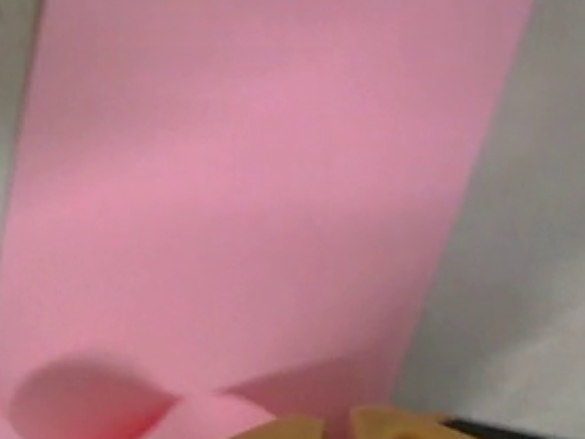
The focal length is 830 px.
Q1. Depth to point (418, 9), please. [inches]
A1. That's 5.9 in.

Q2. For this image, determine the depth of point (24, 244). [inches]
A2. Roughly 4.6 in.

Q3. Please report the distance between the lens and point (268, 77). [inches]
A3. 5.2 in from the camera.

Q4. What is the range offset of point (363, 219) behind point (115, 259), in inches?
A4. Just about 1.4 in.

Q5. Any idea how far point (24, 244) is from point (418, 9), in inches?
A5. About 3.2 in.

